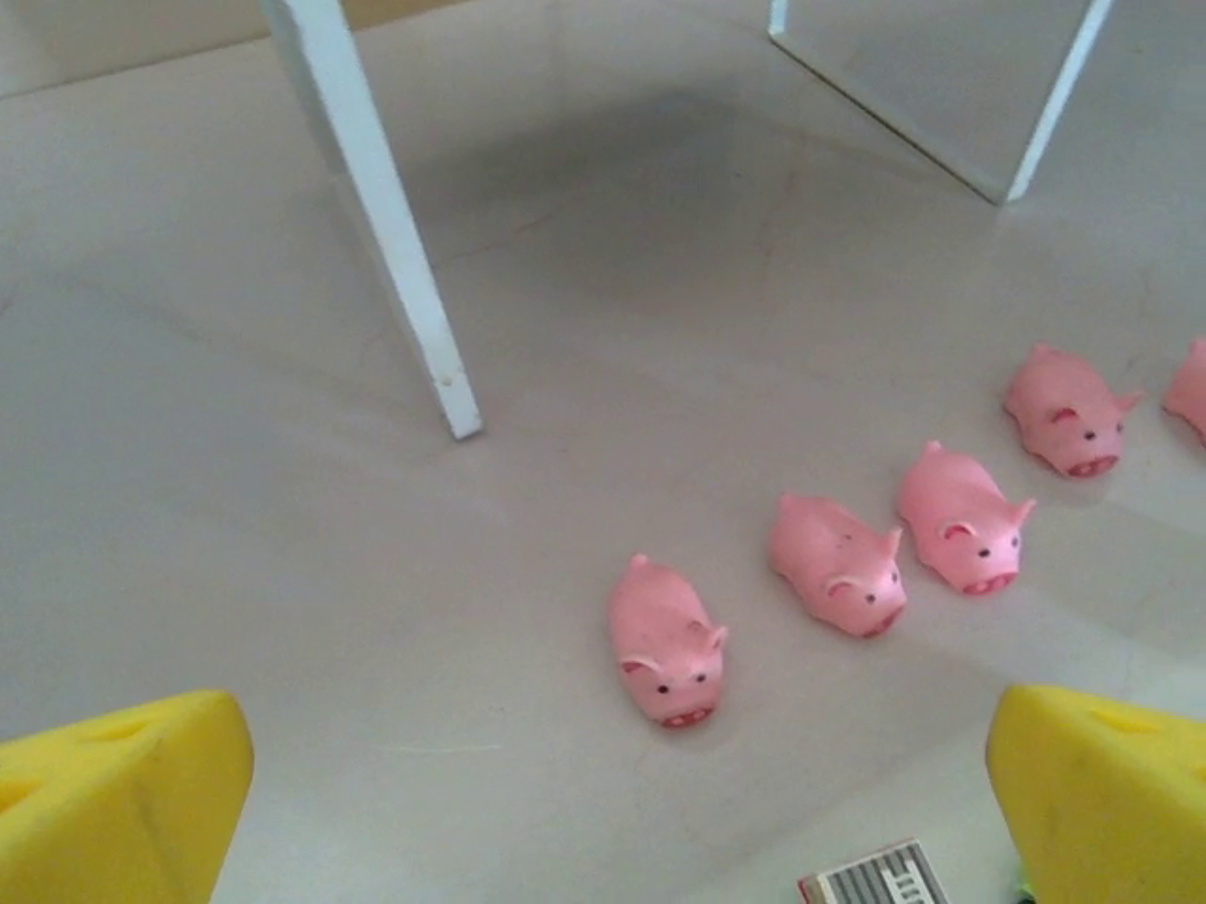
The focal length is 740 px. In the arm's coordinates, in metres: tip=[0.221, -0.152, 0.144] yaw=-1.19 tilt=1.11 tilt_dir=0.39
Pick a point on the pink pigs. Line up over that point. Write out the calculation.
Pink pigs: at (668, 639)
Where the gripper would land: (633, 884)
Gap right in the image ≈ 0.012 m
Gap up in the image ≈ 0.058 m
Image right, in the arm's axes = (cos(yaw), sin(yaw)) = (cos(-1.19), sin(-1.19)) = (0.372, -0.928)
Image up, in the arm's axes = (-sin(yaw), cos(yaw)) = (0.928, 0.372)
Move = gap right · image right + gap up · image up = 0.012 · (0.372, -0.928) + 0.058 · (0.928, 0.372) = (0.058, 0.010) m
Target = tip + move = (0.221, -0.152) + (0.058, 0.010) = (0.279, -0.142) m
Distance to move = √(0.058² + 0.010²) = 0.059 m
Already lined up (within 0.02 m)? 0.059 ≥ 0.02, so no
